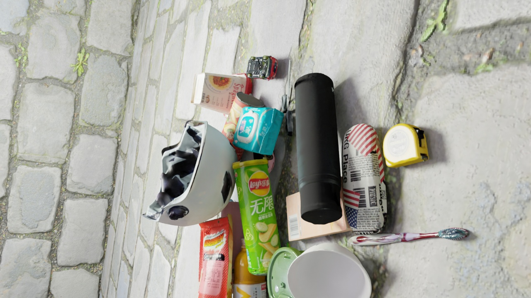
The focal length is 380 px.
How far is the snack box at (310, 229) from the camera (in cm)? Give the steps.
Opposite edges: (287, 229), (350, 229)
Actual size across the view ≈ 10.7 cm
Size in pixels = 350 − 287 = 63 px
Depth = focal length × actual size ÷ size in pixels = 380 × 10.7 ÷ 63 = 64.5 cm
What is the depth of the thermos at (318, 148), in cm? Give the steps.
Opposite edges: (314, 73), (322, 224)
Actual size across the view ≈ 24.3 cm
Size in pixels = √((322 − 314)² + (224 − 73)²) = 151 px
Depth = focal length × actual size ÷ size in pixels = 380 × 24.3 ÷ 151 = 61.2 cm
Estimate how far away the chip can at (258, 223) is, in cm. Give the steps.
Opposite edges: (247, 160), (264, 275)
Actual size across the view ≈ 22.6 cm
Size in pixels = √((264 − 247)² + (275 − 160)²) = 116 px
Depth = focal length × actual size ÷ size in pixels = 380 × 22.6 ÷ 116 = 74.0 cm
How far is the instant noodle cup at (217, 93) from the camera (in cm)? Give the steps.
Opposite edges: (192, 92), (251, 92)
Actual size across the view ≈ 14.8 cm
Size in pixels = 251 − 192 = 59 px
Depth = focal length × actual size ÷ size in pixels = 380 × 14.8 ÷ 59 = 95.3 cm
